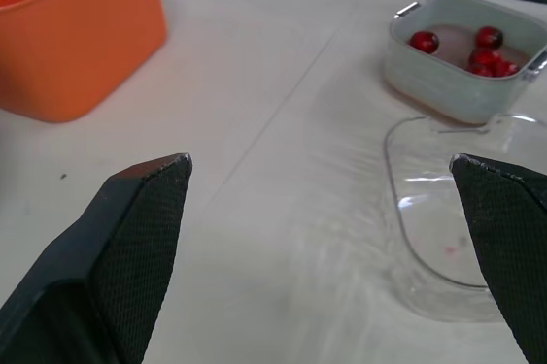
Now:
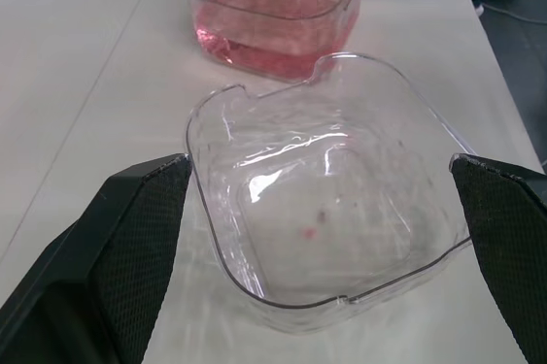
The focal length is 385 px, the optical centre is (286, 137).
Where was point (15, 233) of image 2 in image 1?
[229, 177]
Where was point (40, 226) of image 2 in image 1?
[246, 178]
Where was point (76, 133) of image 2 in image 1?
[278, 120]
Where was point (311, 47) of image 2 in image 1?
[488, 102]
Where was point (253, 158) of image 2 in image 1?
[414, 178]
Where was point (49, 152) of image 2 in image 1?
[257, 129]
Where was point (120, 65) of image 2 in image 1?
[317, 79]
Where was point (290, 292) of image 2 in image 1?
[426, 287]
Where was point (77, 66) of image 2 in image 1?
[284, 72]
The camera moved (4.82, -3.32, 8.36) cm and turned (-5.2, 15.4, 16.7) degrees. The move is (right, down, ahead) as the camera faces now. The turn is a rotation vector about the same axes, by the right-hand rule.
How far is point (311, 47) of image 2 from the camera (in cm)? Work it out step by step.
Match in image 1: (488, 102)
Lens distortion: small
With the camera's turn undone = (488, 102) rotated by (5.2, -15.4, -16.7) degrees = (352, 33)
Parallax in x = 352 - 311 = 41 px
Pixels from centre = 352 - 286 = 66 px
Depth = (focal length * move right - pixels from centre * move ahead) / parallax = (385 * 4.82 - 66 * 8.36) / 41 = (1855.7 - 551.76) / 41 = 1303.94 / 41 = 31.8 cm
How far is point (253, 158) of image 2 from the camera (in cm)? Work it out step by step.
Match in image 1: (414, 178)
Lens distortion: small
With the camera's turn undone = (414, 178) rotated by (5.2, -15.4, -16.7) degrees = (308, 120)
Parallax in x = 308 - 253 = 55 px
Pixels from centre = 308 - 286 = 22 px
Depth = (focal length * move right - pixels from centre * move ahead) / parallax = (385 * 4.82 - 22 * 8.36) / 55 = (1855.7 - 183.92) / 55 = 1671.78 / 55 = 30.4 cm
